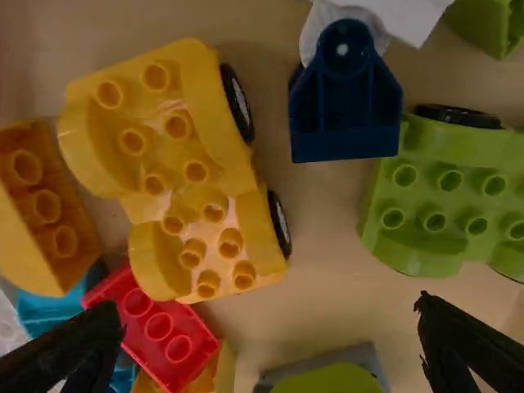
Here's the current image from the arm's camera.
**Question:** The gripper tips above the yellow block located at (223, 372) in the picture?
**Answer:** Yes

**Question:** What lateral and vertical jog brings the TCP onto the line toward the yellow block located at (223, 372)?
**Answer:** Left by 0.9 inches, down by 3.0 inches

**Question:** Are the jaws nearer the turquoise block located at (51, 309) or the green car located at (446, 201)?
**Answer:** The green car

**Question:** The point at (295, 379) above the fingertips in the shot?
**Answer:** No

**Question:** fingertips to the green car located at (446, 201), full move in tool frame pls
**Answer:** Right by 2.5 inches, up by 0.9 inches, forward by 1.3 inches

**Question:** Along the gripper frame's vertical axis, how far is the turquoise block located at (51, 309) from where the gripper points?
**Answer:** Down by 1.4 inches

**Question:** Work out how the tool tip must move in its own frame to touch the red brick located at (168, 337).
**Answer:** Left by 1.9 inches, down by 2.1 inches, forward by 1.5 inches

